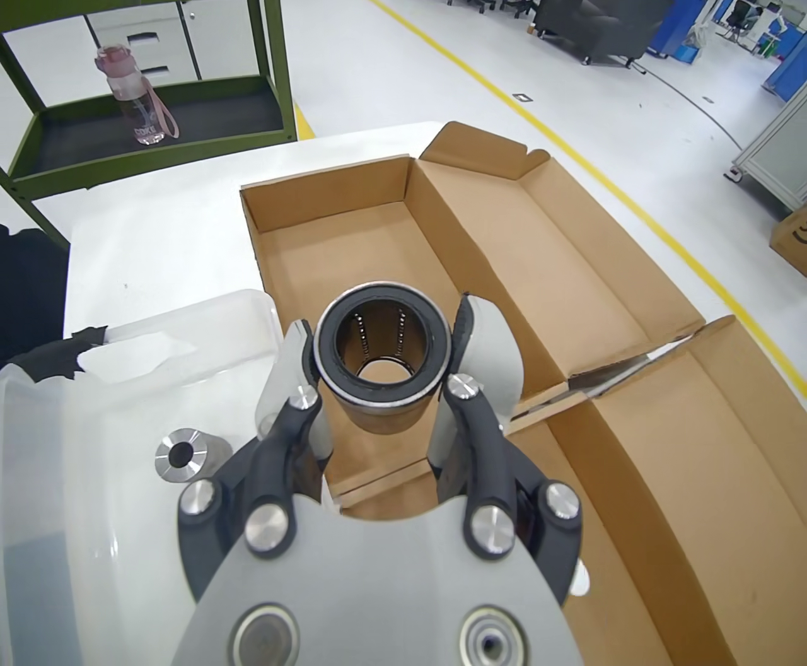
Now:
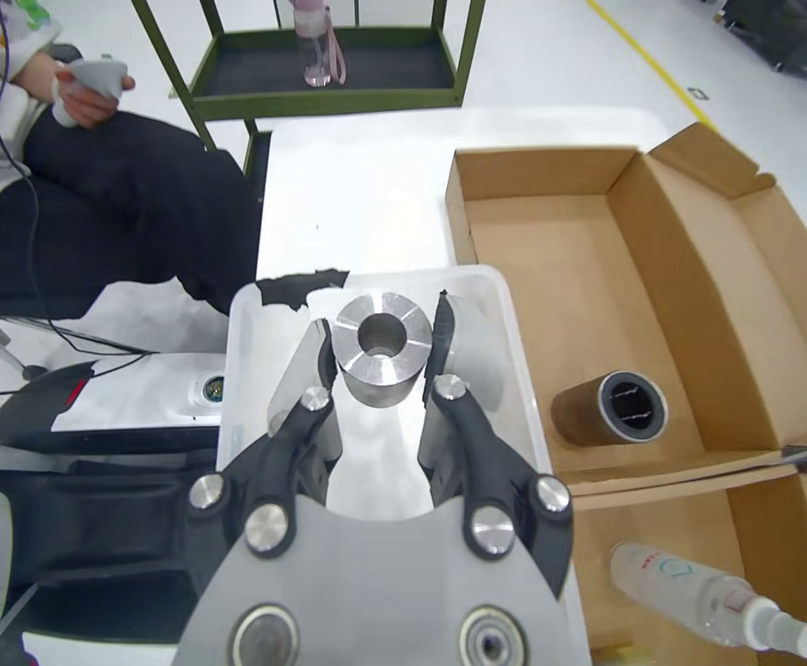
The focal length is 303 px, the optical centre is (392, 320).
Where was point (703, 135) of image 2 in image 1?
[462, 131]
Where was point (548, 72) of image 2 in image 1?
[393, 100]
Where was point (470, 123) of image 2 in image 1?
[280, 158]
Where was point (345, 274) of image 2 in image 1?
[103, 329]
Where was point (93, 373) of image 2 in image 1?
out of view
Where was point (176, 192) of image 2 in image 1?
out of view
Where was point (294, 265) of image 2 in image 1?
hidden
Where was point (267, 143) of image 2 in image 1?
hidden
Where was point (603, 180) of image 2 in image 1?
[395, 188]
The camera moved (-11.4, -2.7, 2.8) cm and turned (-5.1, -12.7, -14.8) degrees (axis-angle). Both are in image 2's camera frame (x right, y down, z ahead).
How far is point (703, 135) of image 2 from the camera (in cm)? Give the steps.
In image 1: (462, 131)
Lens distortion: too large to triangulate
Estimated depth ~ 28.6 cm
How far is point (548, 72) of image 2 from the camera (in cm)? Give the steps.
In image 1: (393, 100)
Lens distortion: too large to triangulate
Estimated depth ~ 152.5 cm
